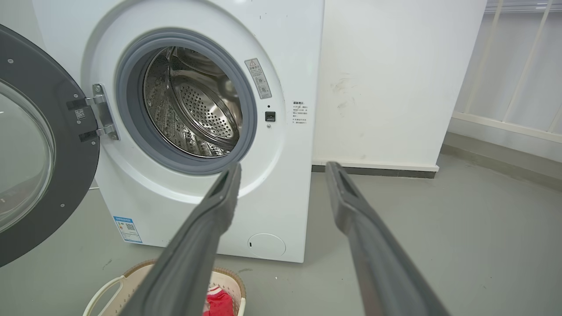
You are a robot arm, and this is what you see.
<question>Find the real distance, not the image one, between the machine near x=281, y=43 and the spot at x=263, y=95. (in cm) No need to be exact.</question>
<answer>11</answer>
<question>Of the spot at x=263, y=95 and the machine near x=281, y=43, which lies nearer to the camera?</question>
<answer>machine near x=281, y=43</answer>
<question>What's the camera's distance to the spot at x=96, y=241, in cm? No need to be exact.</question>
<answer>78</answer>
